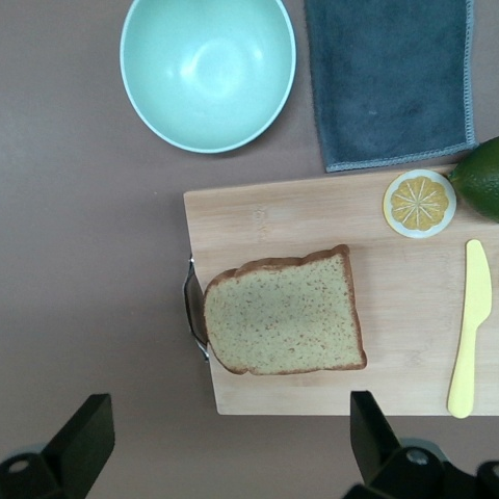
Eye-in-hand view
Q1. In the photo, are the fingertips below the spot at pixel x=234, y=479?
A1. No.

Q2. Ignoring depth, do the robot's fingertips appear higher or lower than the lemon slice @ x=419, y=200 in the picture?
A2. Lower.

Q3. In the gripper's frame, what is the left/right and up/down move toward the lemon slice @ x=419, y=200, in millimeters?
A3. 146 mm to the right and 82 mm up.

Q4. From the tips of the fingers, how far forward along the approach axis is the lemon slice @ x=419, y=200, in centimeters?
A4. 17.9 cm.

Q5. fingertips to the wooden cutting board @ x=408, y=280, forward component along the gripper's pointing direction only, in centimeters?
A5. 19.5 cm.

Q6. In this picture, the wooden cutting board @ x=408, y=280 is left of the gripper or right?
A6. Right.

